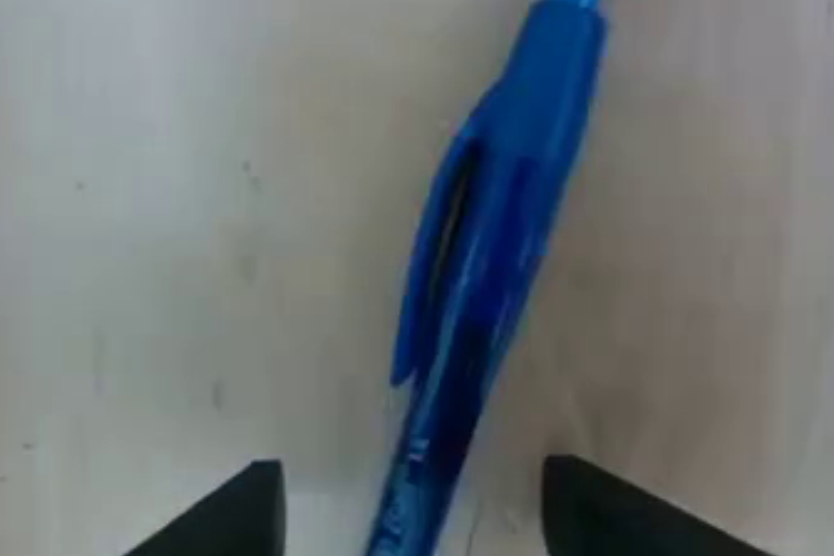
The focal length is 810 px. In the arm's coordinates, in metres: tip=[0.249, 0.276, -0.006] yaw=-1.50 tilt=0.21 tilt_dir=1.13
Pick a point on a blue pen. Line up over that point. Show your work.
Blue pen: at (460, 383)
Spot straight below the gripper: (412, 493)
Error right in the picture ≈ 0.006 m
Error up in the picture ≈ 0.018 m
Picture right, in the arm's axes = (cos(yaw), sin(yaw)) = (cos(-1.50), sin(-1.50)) = (0.071, -0.997)
Picture up, in the arm's axes = (-sin(yaw), cos(yaw)) = (0.997, 0.071)
Move = error right · picture right + error up · picture up = 0.006 · (0.071, -0.997) + 0.018 · (0.997, 0.071) = (0.018, -0.005) m
Goal = tip + move = (0.249, 0.276) + (0.018, -0.005) = (0.267, 0.271) m
Distance to move = √(0.018² + (-0.005)²) = 0.019 m
Lined up already (within 0.02 m)? 0.019 < 0.02, so yes
